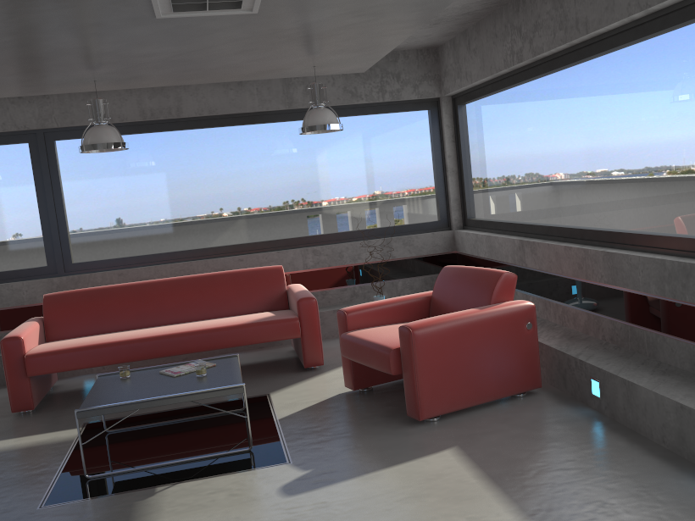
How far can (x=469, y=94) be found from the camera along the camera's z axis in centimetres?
786

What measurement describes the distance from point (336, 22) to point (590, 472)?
10.2 feet

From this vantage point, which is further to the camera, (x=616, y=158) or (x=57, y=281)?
(x=57, y=281)

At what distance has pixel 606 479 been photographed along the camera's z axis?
3757 mm

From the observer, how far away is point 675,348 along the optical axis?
451 centimetres

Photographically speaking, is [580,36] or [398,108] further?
[398,108]

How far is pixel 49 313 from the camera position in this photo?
6.98 metres

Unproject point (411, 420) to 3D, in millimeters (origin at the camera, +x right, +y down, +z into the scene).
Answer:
(430, 1075, 5020)

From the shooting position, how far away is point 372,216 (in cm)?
846

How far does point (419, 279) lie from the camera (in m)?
8.47

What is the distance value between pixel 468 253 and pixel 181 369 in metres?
3.79

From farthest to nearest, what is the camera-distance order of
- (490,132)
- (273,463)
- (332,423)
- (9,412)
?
(490,132) > (9,412) > (332,423) > (273,463)

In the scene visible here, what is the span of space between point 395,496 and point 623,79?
3.19 metres

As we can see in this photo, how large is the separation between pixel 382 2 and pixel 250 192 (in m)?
4.08

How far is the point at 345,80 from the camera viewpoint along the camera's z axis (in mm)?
8125

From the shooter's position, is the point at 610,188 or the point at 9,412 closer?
the point at 610,188

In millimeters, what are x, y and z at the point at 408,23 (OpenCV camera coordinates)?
(408, -1594, 5055)

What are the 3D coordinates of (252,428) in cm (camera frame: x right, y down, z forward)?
(-66, 117, 525)

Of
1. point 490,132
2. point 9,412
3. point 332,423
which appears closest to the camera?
point 332,423

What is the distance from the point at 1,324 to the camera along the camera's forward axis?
7.71m

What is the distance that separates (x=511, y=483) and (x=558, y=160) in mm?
3165

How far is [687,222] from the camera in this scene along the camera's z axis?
4550 millimetres

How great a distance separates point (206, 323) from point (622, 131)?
3.80m
